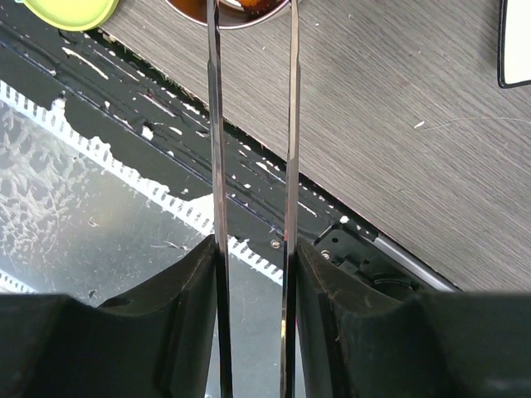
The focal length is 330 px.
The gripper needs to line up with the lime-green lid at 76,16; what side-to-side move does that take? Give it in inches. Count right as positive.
-6.0
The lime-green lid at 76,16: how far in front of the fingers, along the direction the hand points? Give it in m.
0.212
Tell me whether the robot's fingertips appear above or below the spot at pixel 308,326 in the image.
above
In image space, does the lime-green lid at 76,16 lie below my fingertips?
no
